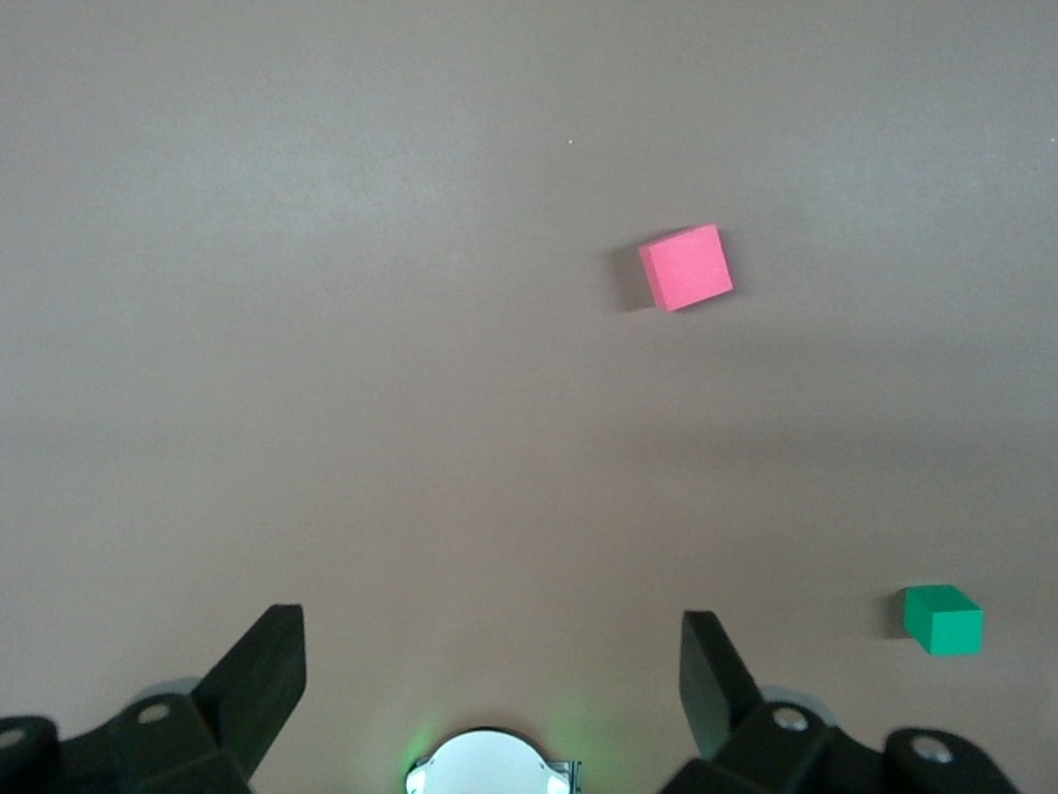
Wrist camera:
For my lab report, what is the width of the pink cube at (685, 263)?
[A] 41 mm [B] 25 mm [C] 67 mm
[C] 67 mm
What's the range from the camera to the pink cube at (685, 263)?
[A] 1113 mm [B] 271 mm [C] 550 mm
[C] 550 mm
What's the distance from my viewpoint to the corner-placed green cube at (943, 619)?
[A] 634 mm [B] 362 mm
[A] 634 mm
